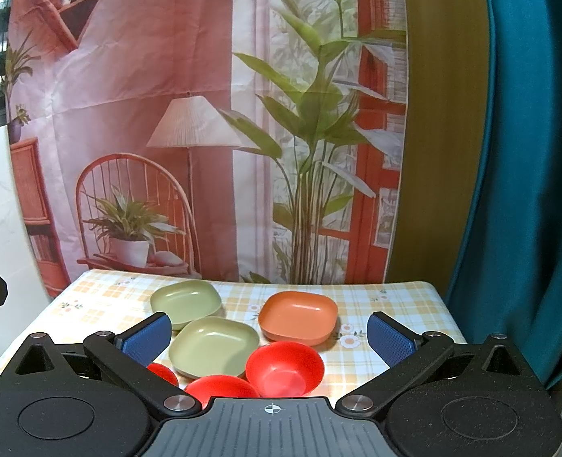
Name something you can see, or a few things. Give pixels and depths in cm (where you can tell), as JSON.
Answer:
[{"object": "orange plate", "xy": [298, 317], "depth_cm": 59.1}, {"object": "red bowl", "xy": [285, 369], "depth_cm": 45.5}, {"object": "table", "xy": [397, 305], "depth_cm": 62.7}, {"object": "teal curtain", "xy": [534, 163]}]

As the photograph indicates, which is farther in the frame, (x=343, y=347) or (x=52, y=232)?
(x=52, y=232)

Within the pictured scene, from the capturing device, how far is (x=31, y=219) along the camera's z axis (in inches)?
32.49

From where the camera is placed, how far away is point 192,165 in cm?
69.9

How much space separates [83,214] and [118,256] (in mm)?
175

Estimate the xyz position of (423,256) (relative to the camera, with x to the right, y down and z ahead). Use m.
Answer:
(0.376, 0.070, 0.736)

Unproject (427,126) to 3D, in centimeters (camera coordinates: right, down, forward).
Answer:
(33.5, -23.5, 61.0)

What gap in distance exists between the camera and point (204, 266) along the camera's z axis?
2.670ft

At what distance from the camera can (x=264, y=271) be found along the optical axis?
2.610 feet

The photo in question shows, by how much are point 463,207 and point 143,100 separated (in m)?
0.846

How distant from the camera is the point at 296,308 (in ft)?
2.016

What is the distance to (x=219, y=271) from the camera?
81.3cm

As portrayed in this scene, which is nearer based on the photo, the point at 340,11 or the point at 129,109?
the point at 340,11

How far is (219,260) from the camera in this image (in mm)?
800

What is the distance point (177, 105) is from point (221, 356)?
55.6 cm

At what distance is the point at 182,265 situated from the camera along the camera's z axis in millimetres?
820

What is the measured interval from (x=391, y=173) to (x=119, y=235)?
2.471 feet

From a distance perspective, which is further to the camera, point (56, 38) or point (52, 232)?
point (52, 232)
